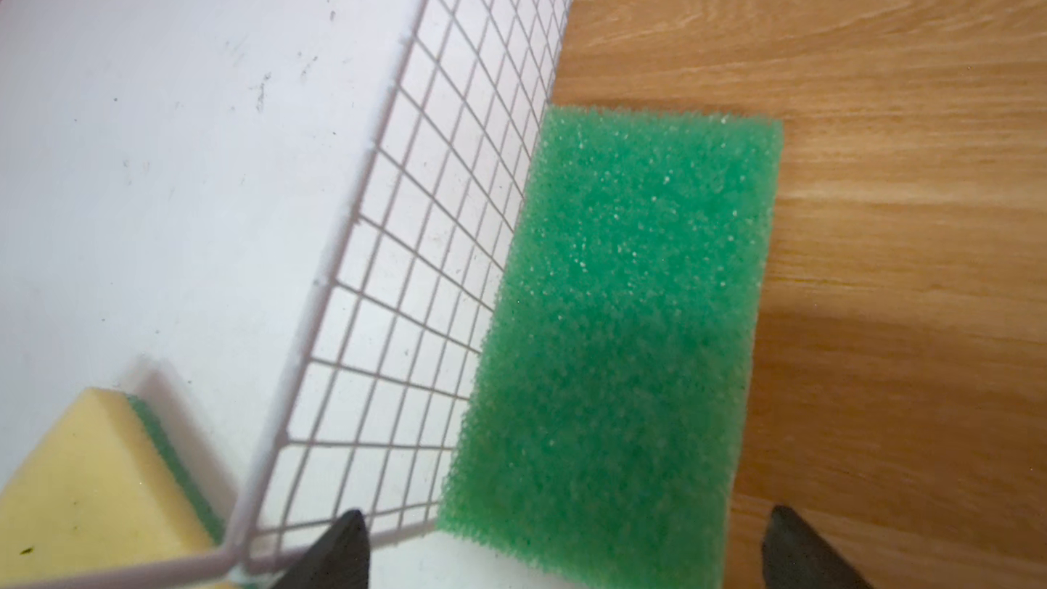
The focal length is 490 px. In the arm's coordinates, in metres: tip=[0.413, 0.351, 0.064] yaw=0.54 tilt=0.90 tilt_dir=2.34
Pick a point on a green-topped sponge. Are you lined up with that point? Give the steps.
Green-topped sponge: pixel (612, 350)
Where the gripper would land, going straight down: (588, 527)
Error right in the image ≈ 0.007 m
Error up in the image ≈ 0.038 m
Image right, in the arm's axes = (cos(yaw), sin(yaw)) = (cos(0.54), sin(0.54)) = (0.858, 0.514)
Image up, in the arm's axes = (-sin(yaw), cos(yaw)) = (-0.514, 0.858)
Move = error right × image right + error up × image up = 0.007 × (0.858, 0.514) + 0.038 × (-0.514, 0.858) = (-0.014, 0.036) m
Goal = tip + move = (0.413, 0.351) + (-0.014, 0.036) = (0.399, 0.387) m
Distance to move = √((-0.014)² + 0.036²) = 0.039 m
Lined up (within 0.02 m)? 0.039 ≥ 0.02, so no
